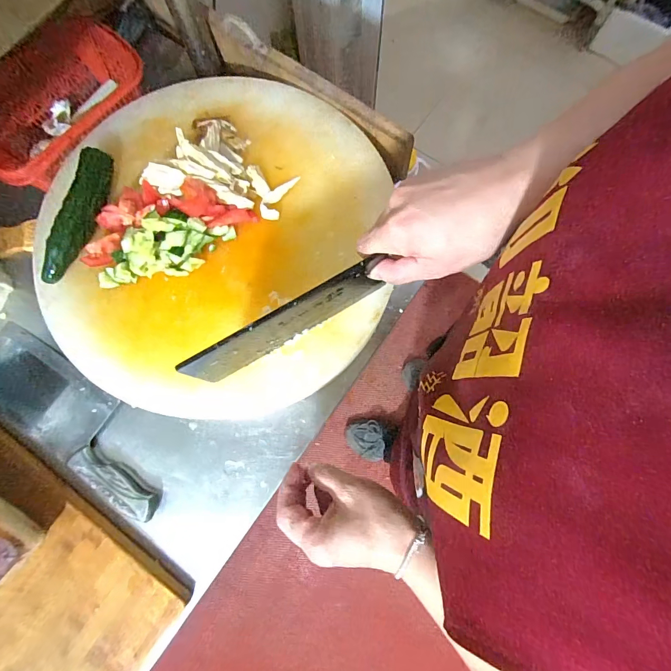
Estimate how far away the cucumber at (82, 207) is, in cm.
41.2
